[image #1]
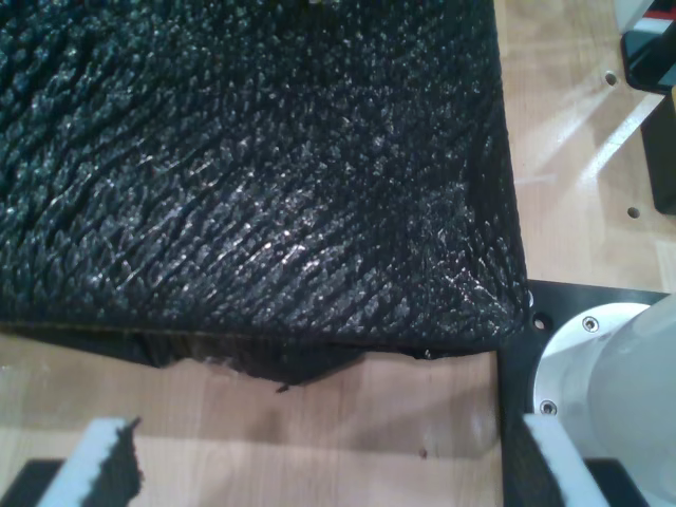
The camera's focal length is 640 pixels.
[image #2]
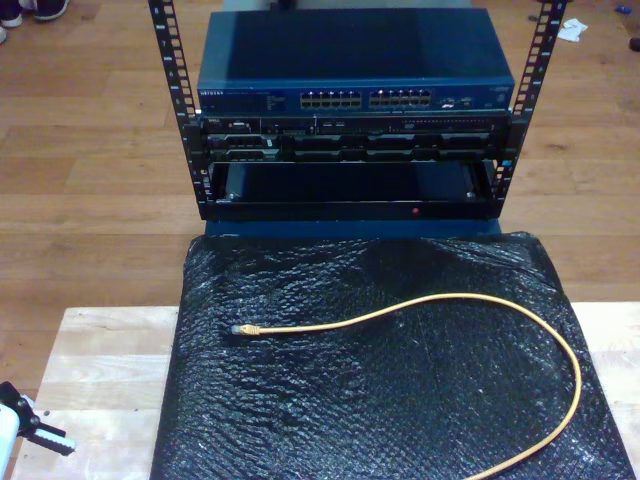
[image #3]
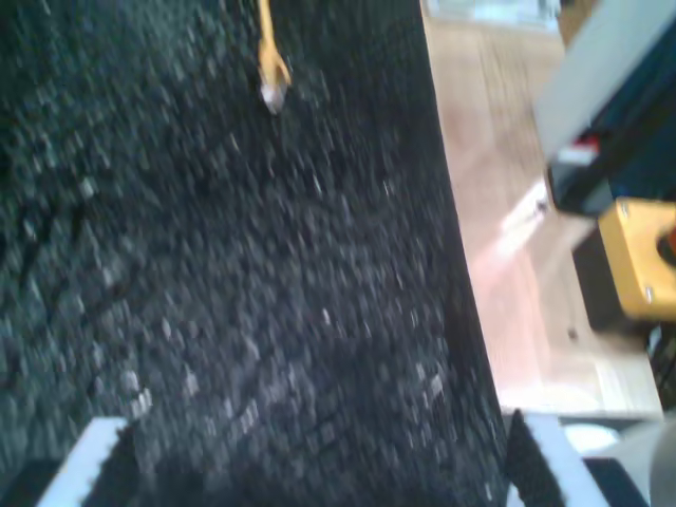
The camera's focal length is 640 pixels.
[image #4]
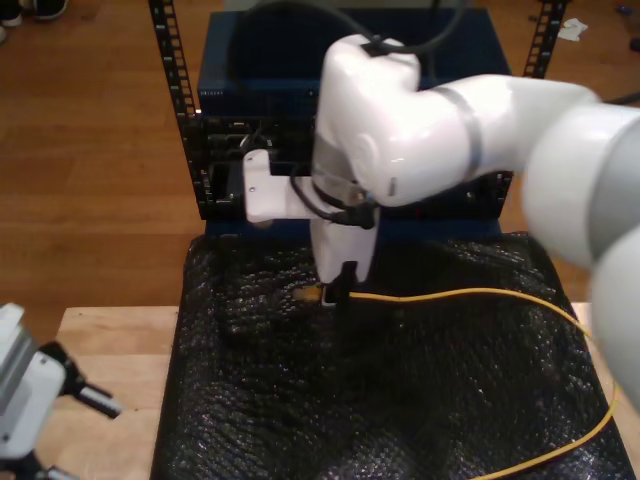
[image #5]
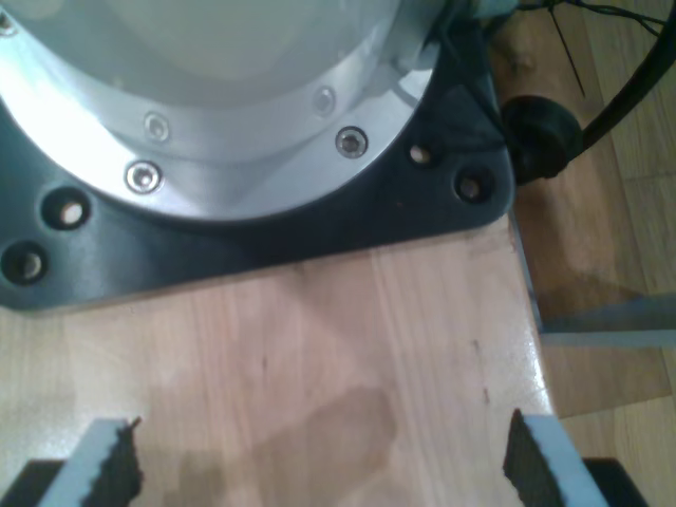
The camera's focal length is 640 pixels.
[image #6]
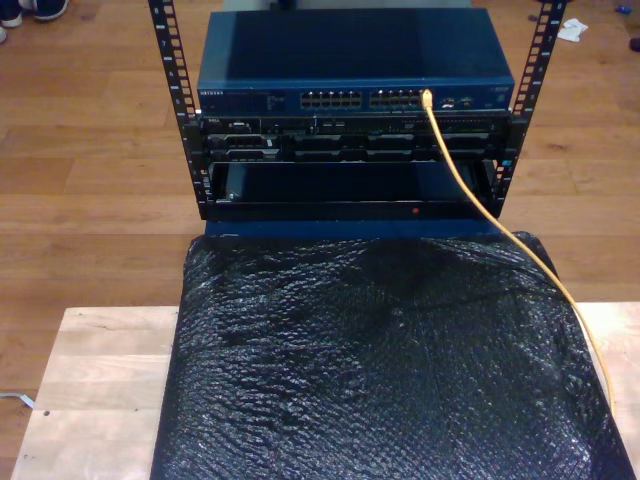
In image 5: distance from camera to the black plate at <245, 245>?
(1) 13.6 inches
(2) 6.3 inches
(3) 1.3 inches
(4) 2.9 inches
(2) 6.3 inches
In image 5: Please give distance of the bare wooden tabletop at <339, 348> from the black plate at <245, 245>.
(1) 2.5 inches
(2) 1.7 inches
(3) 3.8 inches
(2) 1.7 inches
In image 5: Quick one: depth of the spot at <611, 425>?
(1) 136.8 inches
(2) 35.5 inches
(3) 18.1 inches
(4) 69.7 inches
(2) 35.5 inches
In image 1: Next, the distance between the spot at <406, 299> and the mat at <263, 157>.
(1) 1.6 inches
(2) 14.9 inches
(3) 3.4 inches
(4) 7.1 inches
(3) 3.4 inches
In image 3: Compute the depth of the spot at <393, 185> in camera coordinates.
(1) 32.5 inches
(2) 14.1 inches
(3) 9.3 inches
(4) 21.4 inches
(2) 14.1 inches
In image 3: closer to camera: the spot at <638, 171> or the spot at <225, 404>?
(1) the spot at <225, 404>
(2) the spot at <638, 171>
(1) the spot at <225, 404>
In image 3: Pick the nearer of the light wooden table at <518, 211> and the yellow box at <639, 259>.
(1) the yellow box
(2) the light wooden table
(1) the yellow box
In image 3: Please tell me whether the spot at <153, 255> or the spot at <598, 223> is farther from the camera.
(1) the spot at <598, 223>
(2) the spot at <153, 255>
(1) the spot at <598, 223>
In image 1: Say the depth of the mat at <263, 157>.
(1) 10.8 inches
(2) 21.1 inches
(1) 10.8 inches
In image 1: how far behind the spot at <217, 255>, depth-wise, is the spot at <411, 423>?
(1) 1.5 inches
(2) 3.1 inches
(2) 3.1 inches
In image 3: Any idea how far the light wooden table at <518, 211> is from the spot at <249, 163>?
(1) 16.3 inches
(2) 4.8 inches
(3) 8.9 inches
(3) 8.9 inches
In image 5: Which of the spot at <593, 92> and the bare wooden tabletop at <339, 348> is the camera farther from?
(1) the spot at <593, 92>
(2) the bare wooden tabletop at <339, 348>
(1) the spot at <593, 92>
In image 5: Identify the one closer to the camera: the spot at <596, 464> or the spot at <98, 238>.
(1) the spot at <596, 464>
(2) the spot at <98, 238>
(1) the spot at <596, 464>
